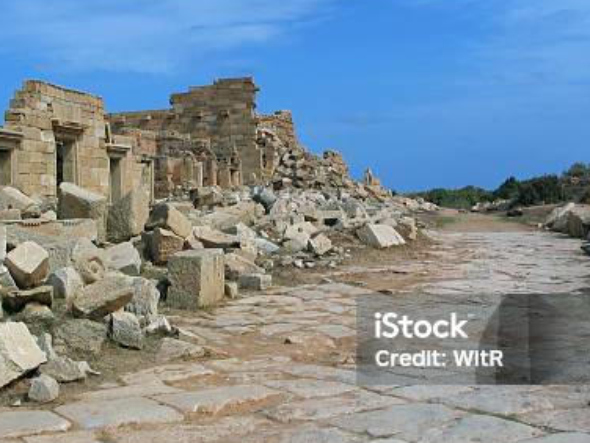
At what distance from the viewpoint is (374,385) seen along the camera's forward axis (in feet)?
19.6

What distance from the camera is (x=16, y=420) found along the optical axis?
16.3 ft

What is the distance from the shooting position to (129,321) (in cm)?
695

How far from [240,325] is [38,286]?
2.03 meters

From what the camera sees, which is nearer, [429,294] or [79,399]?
[79,399]

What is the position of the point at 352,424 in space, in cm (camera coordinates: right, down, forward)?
(33, 118, 487)

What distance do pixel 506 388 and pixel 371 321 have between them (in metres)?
3.31

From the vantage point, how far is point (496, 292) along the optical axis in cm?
1049

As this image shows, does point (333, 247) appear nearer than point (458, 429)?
No

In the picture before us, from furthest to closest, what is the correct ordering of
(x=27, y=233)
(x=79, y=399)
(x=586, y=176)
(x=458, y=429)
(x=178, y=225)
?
1. (x=586, y=176)
2. (x=178, y=225)
3. (x=27, y=233)
4. (x=79, y=399)
5. (x=458, y=429)

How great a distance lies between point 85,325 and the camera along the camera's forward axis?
670 cm

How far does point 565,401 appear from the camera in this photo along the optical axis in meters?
5.24

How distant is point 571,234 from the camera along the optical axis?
20982 mm

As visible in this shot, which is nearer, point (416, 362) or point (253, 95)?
point (416, 362)

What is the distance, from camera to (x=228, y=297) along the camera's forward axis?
9913 mm

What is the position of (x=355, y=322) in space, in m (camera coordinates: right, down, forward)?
(0.63, 1.06, 8.79)

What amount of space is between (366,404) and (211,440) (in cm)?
119

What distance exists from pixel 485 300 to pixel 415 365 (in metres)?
3.26

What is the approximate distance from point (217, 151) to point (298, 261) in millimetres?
19022

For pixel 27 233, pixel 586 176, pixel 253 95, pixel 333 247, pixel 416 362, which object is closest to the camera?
pixel 416 362

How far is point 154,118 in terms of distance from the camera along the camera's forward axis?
32682 millimetres

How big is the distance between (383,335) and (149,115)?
25.9 m

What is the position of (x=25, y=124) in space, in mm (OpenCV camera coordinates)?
(-5318, -1907, 16436)
